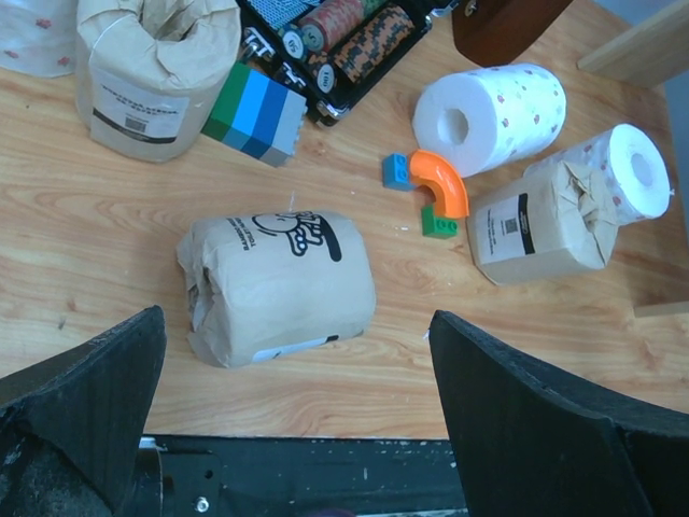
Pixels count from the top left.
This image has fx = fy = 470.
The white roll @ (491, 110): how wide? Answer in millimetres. About 96 mm
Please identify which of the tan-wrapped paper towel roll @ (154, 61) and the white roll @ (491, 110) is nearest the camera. The tan-wrapped paper towel roll
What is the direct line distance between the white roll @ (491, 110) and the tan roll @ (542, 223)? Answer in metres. About 0.119 m
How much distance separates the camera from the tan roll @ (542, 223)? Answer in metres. About 0.445 m
